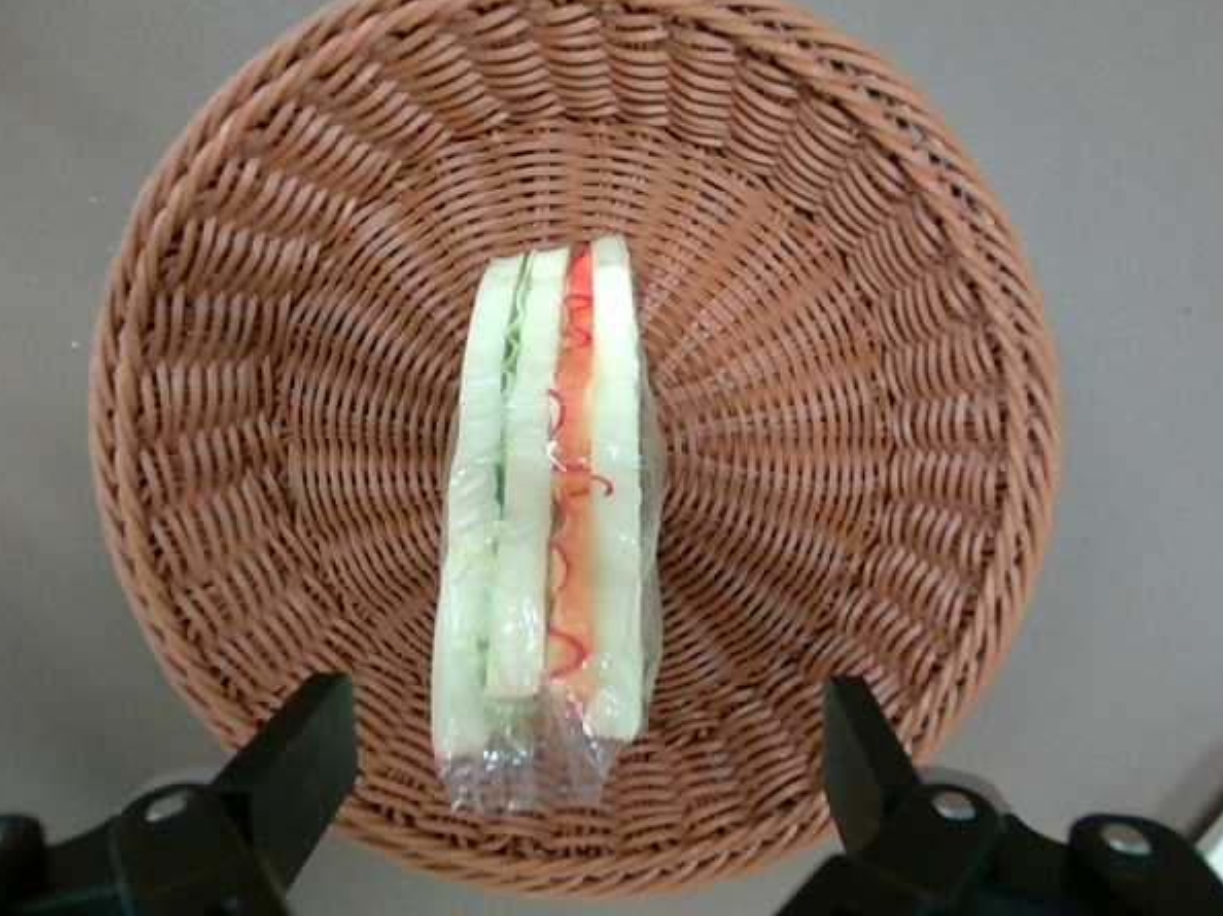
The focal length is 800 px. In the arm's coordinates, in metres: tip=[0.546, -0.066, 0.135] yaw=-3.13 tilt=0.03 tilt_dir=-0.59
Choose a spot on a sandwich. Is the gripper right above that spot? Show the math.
Sandwich: at (544, 546)
Spot straight below the gripper: (602, 649)
Error right in the image ≈ -0.015 m
Error up in the image ≈ 0.021 m
Image right, in the arm's axes = (cos(yaw), sin(yaw)) = (cos(-3.13), sin(-3.13)) = (-1.000, -0.012)
Image up, in the arm's axes = (-sin(yaw), cos(yaw)) = (0.012, -1.000)
Move = error right × image right + error up × image up = -0.015 × (-1.000, -0.012) + 0.021 × (0.012, -1.000) = (0.015, -0.021) m
Goal = tip + move = (0.546, -0.066) + (0.015, -0.021) = (0.561, -0.087) m
Distance to move = √(0.015² + (-0.021)²) = 0.026 m
Lined up (within 0.02 m)? 0.026 ≥ 0.02, so no
